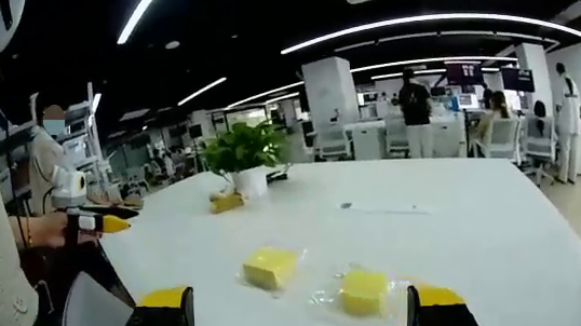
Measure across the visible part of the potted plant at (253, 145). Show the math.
Actual size ~ 27.9 cm
Edges: (230, 177), (269, 124)
Size in pixels = sqrt((269 - 230)**2 + (177 - 124)**2) = 66 px
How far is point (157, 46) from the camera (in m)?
2.540
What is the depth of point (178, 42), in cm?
270.1
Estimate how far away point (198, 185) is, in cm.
150.6
